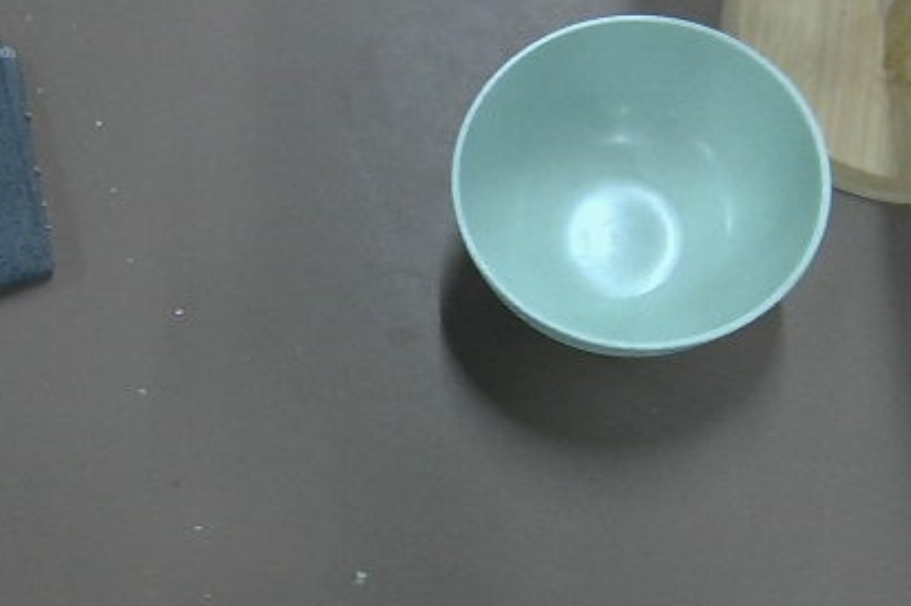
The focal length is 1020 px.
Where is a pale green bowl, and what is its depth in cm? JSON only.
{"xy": [640, 164], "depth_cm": 41.7}
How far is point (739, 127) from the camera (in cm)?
39.4
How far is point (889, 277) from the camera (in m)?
0.409
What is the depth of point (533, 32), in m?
0.454
